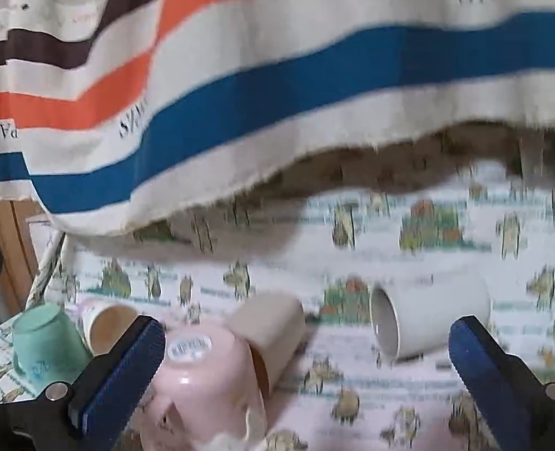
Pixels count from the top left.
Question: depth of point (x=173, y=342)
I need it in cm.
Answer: 24.6

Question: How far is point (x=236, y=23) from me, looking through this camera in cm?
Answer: 29.0

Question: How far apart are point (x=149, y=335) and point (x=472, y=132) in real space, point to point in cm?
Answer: 50.9

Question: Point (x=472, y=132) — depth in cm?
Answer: 44.2

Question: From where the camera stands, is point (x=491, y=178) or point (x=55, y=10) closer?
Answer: point (x=491, y=178)

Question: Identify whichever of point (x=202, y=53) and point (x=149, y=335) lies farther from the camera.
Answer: point (x=202, y=53)

